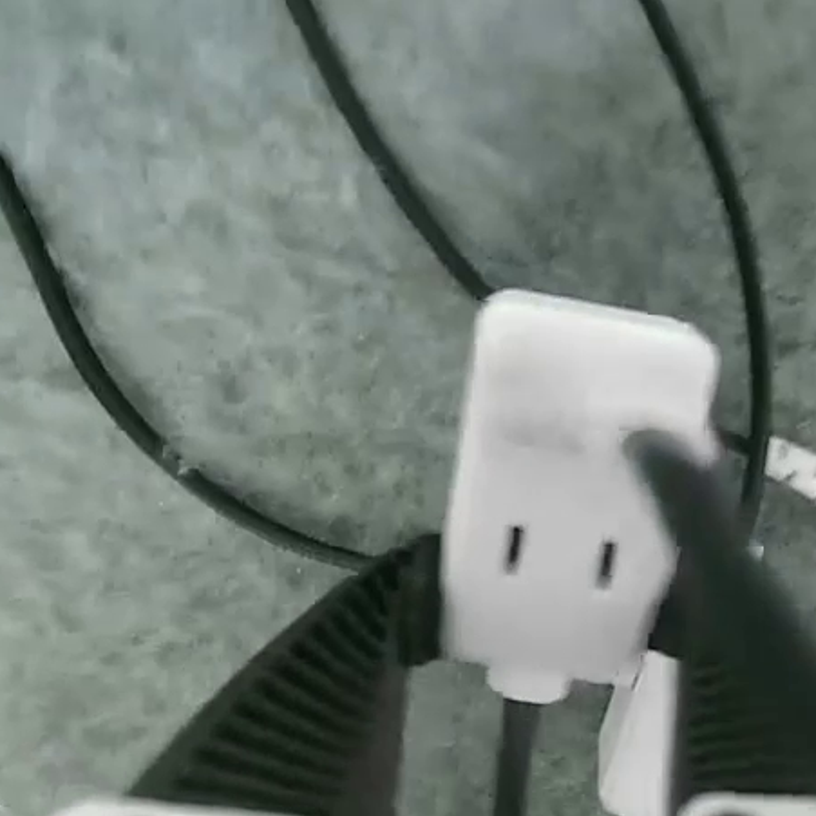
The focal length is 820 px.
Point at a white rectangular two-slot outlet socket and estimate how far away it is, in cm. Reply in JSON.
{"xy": [558, 549], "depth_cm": 11.2}
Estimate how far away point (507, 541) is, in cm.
11.3
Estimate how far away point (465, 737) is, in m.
0.185
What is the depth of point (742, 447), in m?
0.172
